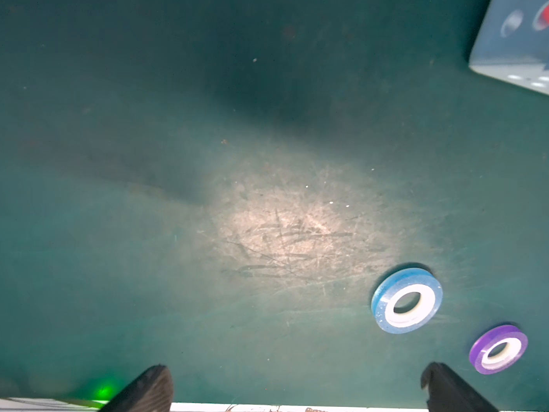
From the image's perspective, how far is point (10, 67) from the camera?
11.9cm

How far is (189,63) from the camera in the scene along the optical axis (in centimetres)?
12.2

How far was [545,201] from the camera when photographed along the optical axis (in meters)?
0.167

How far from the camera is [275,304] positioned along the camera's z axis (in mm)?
184

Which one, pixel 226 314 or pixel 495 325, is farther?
pixel 495 325

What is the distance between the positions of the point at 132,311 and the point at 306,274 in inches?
4.45

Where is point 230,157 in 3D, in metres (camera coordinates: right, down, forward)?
(-0.022, -0.023, 0.140)

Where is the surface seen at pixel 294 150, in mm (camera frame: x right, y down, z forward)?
(11, -27, 140)

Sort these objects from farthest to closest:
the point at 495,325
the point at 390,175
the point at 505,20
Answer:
the point at 495,325
the point at 390,175
the point at 505,20

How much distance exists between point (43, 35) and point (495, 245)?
0.280m

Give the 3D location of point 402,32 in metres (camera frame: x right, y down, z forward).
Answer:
(0.061, -0.077, 0.120)

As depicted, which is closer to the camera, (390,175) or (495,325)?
(390,175)

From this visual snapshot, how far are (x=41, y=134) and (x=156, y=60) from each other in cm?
6.1

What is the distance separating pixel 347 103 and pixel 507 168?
0.384 feet

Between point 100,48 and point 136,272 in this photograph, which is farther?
point 136,272

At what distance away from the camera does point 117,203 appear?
0.478 feet

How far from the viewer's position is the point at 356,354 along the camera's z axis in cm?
21.7

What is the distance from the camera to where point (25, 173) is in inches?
5.38

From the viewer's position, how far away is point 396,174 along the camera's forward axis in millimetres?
150

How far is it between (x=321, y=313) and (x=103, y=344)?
0.149m

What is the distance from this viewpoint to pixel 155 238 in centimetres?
15.6

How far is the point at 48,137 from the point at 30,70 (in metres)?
0.026

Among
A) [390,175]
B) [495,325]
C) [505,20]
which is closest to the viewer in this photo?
[505,20]
